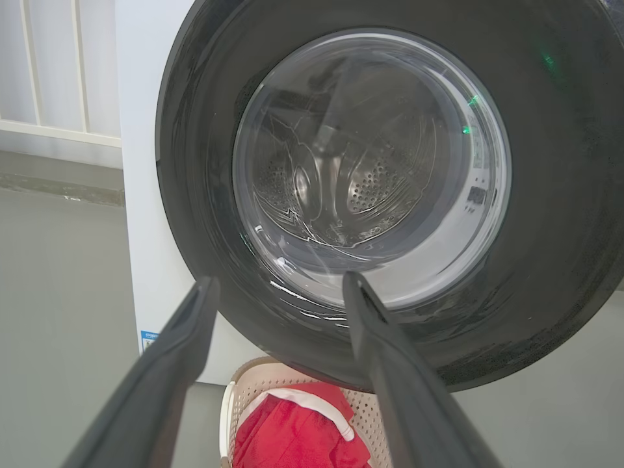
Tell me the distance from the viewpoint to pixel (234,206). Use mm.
397 mm, roughly.
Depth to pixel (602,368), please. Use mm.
The camera is 800 mm from pixel (602,368).
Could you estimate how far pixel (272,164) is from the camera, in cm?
Depth: 39.7 cm.
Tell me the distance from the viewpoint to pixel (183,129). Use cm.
Its depth is about 32.6 cm.
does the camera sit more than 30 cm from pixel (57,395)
yes
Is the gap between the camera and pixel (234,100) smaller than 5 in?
no
